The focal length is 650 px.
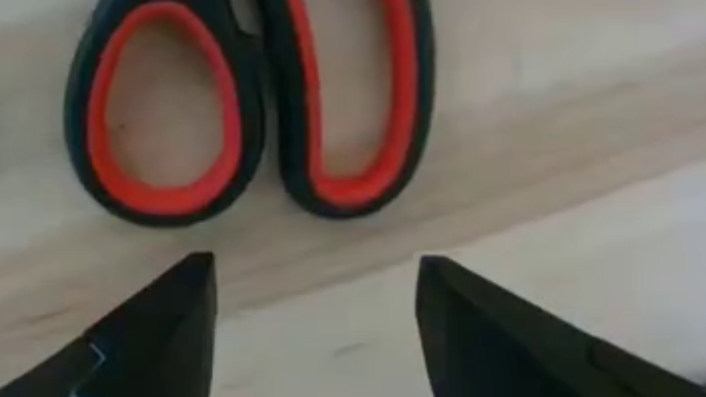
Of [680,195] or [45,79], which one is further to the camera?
[680,195]

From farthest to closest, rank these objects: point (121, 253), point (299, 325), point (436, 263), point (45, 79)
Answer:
point (299, 325) → point (121, 253) → point (45, 79) → point (436, 263)

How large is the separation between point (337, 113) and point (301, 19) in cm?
2.6

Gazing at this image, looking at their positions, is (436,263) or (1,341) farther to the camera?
(1,341)

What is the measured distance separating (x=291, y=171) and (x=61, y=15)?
0.189ft

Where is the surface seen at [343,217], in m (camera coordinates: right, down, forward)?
(-0.003, 0.004, 0.147)

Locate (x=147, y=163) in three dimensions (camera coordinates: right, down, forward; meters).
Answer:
(-0.046, -0.008, 0.140)

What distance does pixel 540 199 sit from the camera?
6.71 inches

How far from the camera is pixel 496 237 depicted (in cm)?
17.2

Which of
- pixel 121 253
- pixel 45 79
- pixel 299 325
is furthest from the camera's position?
pixel 299 325

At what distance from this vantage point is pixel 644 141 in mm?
170

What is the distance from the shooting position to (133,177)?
0.456 feet

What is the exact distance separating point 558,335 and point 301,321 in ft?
0.319

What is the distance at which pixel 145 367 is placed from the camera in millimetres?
65

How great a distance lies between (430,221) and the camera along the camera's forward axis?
166 mm

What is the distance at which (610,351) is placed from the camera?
0.077 m

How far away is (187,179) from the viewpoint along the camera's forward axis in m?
0.145

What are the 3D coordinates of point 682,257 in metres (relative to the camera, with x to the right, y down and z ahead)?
(0.086, 0.015, 0.186)

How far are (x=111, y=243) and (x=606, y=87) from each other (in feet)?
0.401

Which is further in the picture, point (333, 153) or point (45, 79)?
point (333, 153)

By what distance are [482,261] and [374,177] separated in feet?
0.150

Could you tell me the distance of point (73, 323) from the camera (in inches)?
6.01

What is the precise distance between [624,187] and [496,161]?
0.036 m
